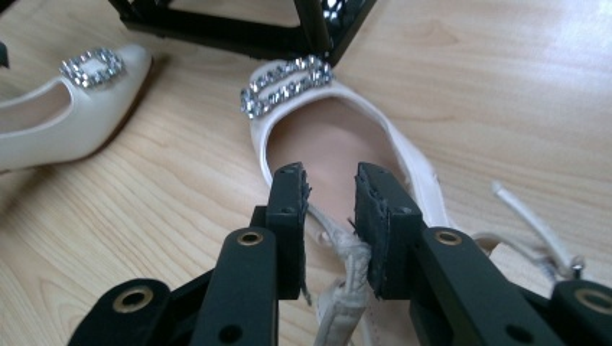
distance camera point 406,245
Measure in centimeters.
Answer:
Around 7.6 centimeters
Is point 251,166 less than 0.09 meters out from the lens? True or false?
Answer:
False
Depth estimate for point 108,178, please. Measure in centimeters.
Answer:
Around 25.1 centimeters
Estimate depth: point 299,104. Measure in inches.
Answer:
Around 6.8 inches
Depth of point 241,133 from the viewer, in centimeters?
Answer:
Around 23.1 centimeters
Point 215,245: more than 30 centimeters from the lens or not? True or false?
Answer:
False
